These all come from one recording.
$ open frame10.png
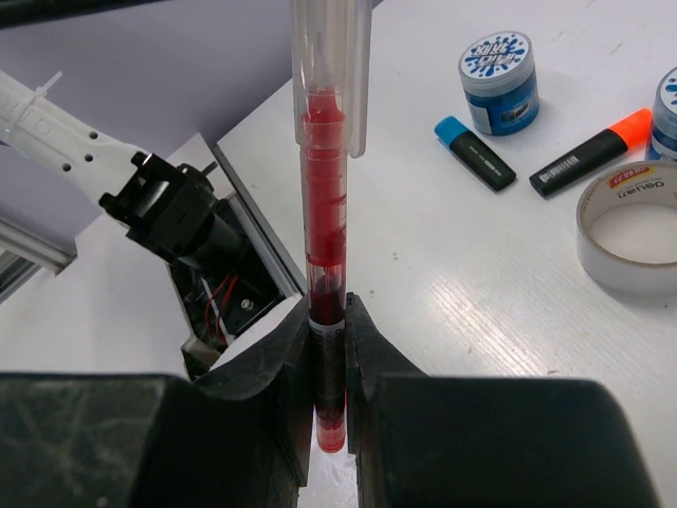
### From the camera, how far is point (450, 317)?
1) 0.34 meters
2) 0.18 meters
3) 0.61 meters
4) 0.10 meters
1

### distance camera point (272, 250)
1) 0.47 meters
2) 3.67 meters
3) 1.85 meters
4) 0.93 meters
1

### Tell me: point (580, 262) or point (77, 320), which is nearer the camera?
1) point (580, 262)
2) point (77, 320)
1

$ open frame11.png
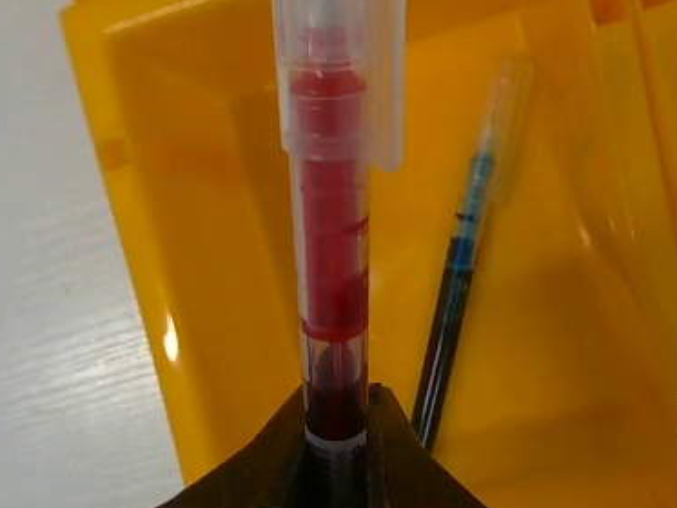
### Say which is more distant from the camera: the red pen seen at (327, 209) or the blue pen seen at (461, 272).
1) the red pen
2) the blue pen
2

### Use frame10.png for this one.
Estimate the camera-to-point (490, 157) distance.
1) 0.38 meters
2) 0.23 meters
1

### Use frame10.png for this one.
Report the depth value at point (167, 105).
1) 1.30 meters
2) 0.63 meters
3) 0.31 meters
2

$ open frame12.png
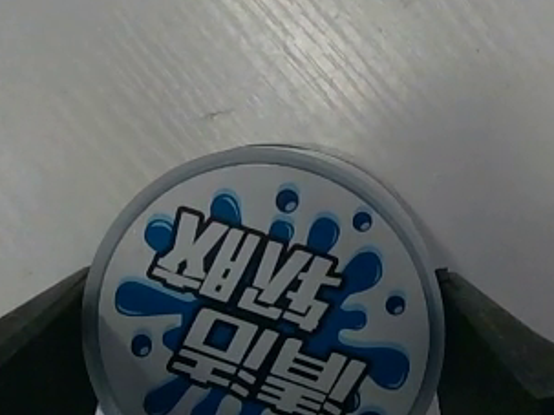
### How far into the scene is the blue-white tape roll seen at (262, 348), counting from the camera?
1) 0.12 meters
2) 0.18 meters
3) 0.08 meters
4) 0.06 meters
1

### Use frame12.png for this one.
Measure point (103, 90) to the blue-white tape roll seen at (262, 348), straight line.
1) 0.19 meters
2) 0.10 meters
2

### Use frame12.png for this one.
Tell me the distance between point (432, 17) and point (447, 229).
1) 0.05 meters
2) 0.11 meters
1

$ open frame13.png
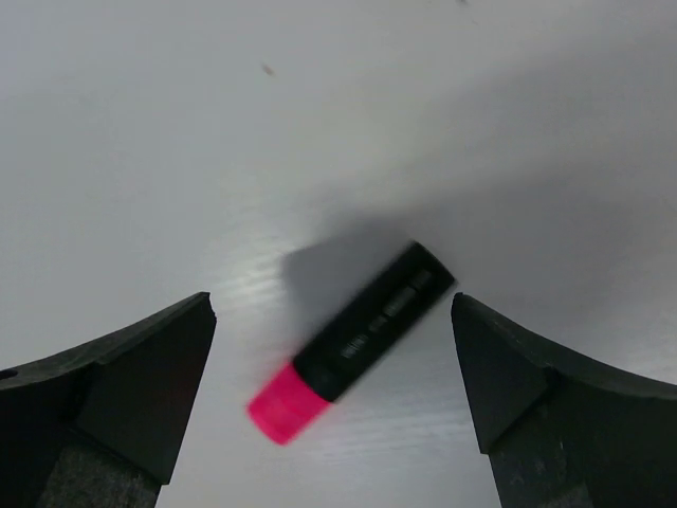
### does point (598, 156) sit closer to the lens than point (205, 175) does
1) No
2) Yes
2

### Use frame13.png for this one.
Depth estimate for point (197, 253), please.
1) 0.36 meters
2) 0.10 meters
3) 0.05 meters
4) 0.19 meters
4

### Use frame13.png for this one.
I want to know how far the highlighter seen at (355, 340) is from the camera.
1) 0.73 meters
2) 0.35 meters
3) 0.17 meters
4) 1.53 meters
3

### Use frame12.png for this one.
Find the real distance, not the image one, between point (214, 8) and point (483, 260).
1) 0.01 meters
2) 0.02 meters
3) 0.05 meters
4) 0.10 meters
4

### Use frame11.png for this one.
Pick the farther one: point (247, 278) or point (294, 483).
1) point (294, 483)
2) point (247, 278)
2

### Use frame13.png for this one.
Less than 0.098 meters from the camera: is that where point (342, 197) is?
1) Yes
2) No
2

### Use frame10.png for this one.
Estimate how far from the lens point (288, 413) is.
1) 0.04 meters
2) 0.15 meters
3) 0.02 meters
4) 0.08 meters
4

